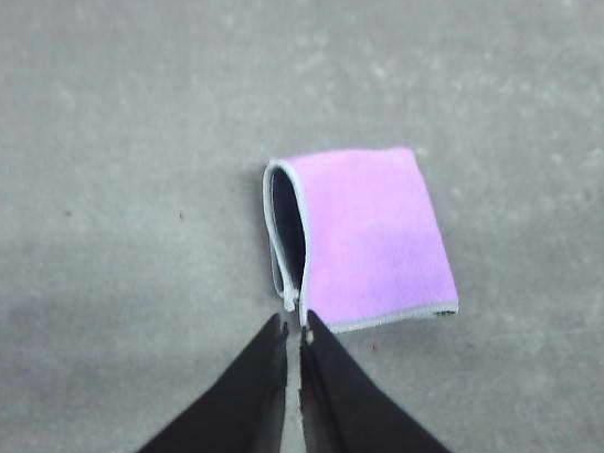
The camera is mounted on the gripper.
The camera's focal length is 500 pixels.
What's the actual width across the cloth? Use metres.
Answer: Around 0.118 m
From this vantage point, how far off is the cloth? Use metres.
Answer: Around 0.333 m
